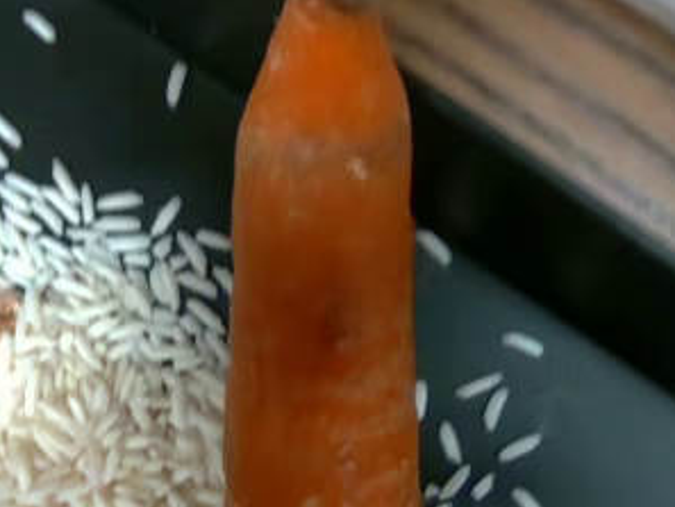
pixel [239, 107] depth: 11.0 centimeters
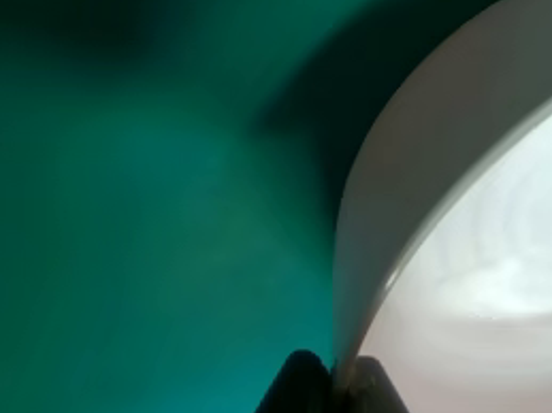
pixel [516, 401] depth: 14.3 centimeters
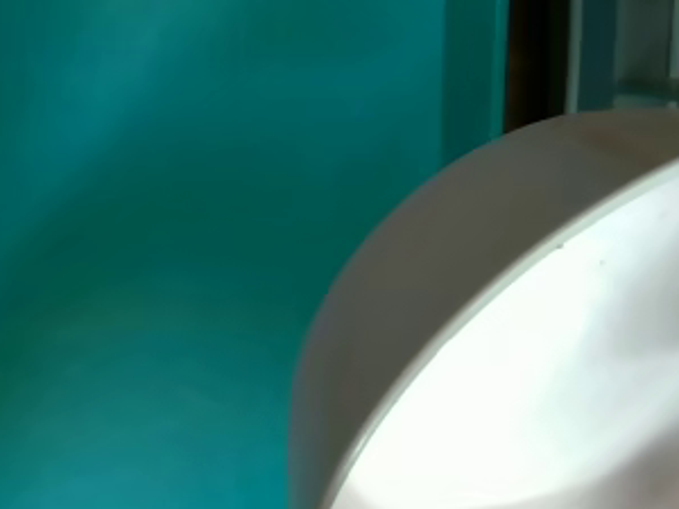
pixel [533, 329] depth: 13.1 centimeters
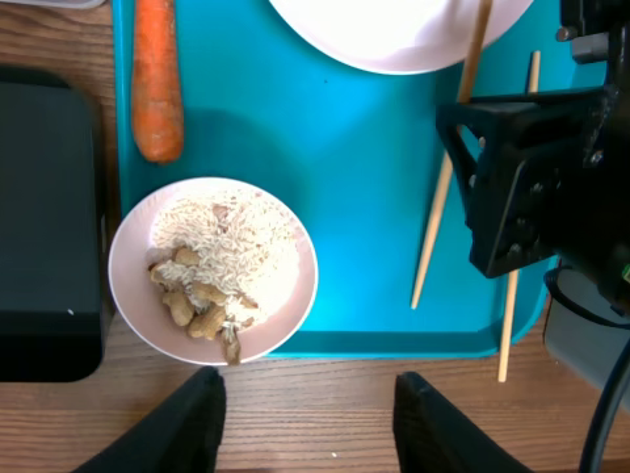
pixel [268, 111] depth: 26.6 centimeters
